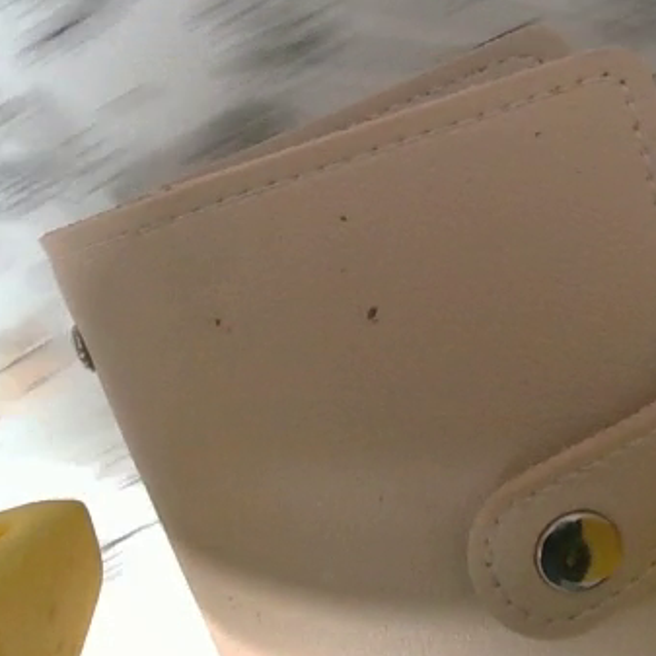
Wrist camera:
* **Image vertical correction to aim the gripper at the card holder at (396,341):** Up
